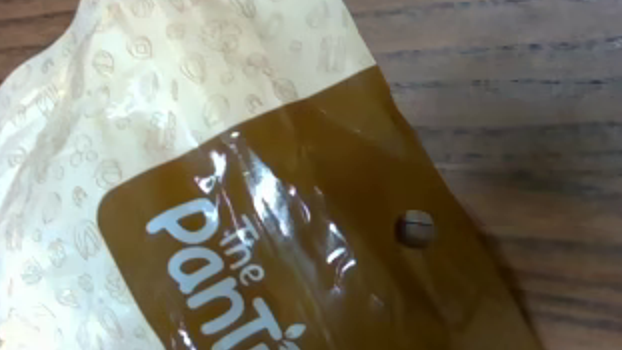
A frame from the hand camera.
<question>I want to know how far pixel (349, 23) is from pixel (541, 17).
1: 0.038 meters
2: 0.067 meters
3: 0.118 meters
4: 0.022 meters</question>
<answer>1: 0.038 meters</answer>
<question>Can you estimate how far pixel (587, 179) is from pixel (409, 249)?
1: 0.037 meters
2: 0.068 meters</question>
<answer>1: 0.037 meters</answer>
<question>Say the depth of pixel (349, 23).
1: 0.139 meters
2: 0.078 meters
3: 0.044 meters</question>
<answer>1: 0.139 meters</answer>
<question>Calculate the distance from pixel (521, 343) to pixel (617, 165).
1: 0.022 meters
2: 0.013 meters
3: 0.039 meters</question>
<answer>3: 0.039 meters</answer>
